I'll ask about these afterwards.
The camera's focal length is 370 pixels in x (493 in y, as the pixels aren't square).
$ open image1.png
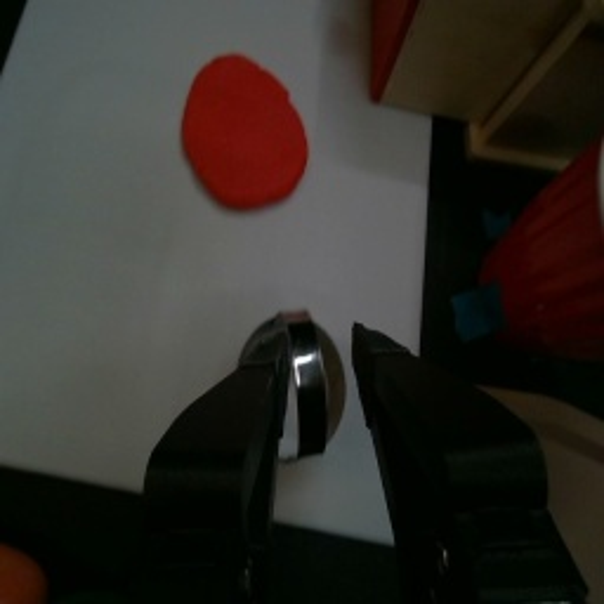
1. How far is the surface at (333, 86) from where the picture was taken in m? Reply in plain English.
The depth is 0.249 m.
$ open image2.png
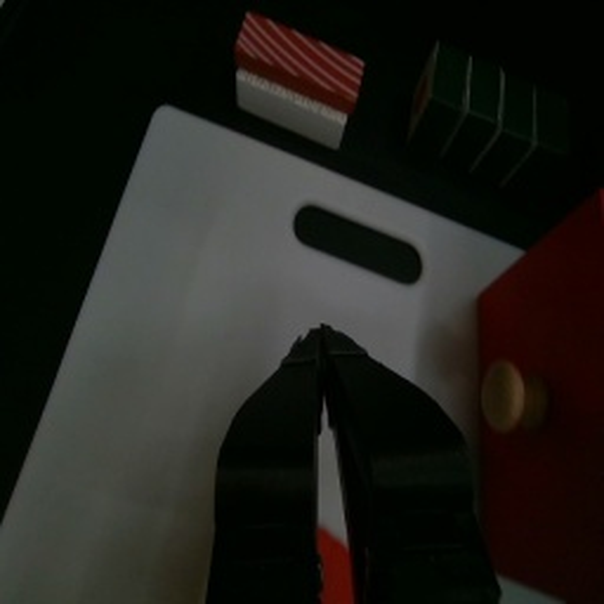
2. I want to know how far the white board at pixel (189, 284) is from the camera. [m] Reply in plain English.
About 0.225 m from the camera.
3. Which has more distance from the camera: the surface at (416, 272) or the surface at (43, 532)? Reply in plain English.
I'd go with the surface at (416, 272).
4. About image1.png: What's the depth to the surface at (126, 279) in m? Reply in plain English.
It's about 0.207 m away.
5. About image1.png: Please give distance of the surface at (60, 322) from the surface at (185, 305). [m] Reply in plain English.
Best guess: 0.066 m.
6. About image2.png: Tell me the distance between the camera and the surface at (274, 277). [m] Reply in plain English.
About 0.235 m from the camera.
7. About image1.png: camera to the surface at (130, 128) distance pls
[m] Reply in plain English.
Somewhere near 0.225 m.
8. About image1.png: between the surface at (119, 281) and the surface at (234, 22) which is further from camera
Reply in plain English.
the surface at (234, 22)
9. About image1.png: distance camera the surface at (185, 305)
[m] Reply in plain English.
Roughly 0.209 m from the viewpoint.
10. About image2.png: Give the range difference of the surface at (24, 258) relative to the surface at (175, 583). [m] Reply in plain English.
By about 0.040 m.
